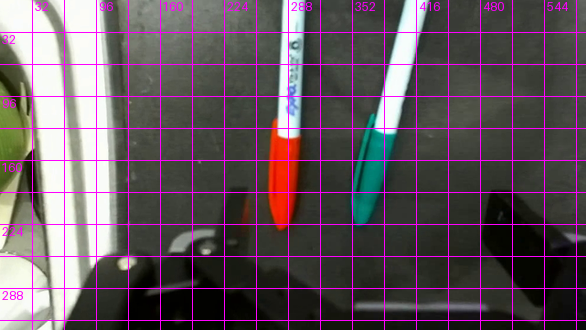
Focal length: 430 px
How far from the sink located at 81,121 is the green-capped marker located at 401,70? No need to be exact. 16 centimeters.
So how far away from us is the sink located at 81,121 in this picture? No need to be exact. 22 centimeters.
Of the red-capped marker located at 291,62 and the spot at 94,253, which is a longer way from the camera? The spot at 94,253.
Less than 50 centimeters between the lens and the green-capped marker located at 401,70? Yes.
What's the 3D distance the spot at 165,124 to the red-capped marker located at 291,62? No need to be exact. 7 centimeters.
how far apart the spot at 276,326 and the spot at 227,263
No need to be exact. 3 centimeters.
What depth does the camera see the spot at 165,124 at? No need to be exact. 22 centimeters.
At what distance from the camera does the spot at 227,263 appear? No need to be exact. 11 centimeters.
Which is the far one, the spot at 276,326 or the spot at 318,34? The spot at 318,34.
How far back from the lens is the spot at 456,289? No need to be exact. 25 centimeters.
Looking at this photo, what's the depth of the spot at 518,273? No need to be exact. 14 centimeters.
